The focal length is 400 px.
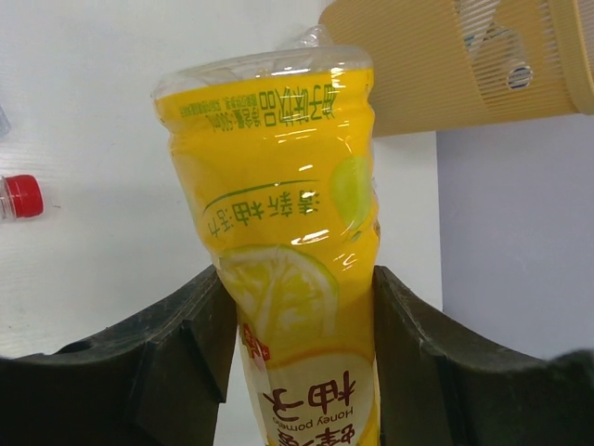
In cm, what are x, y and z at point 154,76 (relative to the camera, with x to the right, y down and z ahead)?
(-14.0, -14.4, 40.5)

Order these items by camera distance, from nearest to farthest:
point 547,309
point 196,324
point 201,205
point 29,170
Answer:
1. point 196,324
2. point 201,205
3. point 29,170
4. point 547,309

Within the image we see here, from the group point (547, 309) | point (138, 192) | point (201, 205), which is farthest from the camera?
point (547, 309)

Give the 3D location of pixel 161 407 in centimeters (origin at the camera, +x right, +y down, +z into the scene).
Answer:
(-2.3, 3.2, 7.0)

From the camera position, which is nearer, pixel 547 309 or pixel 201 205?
pixel 201 205

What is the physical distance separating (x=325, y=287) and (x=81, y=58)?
36.1 centimetres

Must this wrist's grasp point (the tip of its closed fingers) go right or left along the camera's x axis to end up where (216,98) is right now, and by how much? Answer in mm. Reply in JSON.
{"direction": "left", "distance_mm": 23}

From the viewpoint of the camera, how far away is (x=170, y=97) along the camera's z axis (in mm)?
104

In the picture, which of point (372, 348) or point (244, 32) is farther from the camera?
point (244, 32)

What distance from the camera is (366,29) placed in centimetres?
48.1

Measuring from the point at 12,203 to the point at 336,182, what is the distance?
0.941ft

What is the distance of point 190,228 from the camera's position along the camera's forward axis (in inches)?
16.84

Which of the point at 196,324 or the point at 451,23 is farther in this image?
the point at 451,23

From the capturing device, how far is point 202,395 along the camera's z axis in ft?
0.307

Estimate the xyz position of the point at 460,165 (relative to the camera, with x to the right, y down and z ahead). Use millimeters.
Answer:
(304, -105, 729)

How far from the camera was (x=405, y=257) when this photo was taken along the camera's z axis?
659mm

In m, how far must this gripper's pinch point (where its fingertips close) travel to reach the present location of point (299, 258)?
0.041

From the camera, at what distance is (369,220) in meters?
0.119

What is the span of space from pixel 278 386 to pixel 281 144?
7.1 centimetres

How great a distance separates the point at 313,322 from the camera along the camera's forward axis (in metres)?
0.113

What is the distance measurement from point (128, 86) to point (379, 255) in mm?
407

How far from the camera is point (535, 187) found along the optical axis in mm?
641

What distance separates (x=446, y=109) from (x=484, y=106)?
0.149ft

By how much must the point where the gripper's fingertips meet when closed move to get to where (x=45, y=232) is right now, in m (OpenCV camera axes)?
(-0.214, -0.010, 0.198)

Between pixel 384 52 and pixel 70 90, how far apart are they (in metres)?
0.334

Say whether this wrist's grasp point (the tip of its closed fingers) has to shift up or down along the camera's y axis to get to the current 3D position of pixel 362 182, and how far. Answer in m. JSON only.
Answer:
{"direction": "up", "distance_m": 0.030}

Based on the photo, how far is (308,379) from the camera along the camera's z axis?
11.9 centimetres
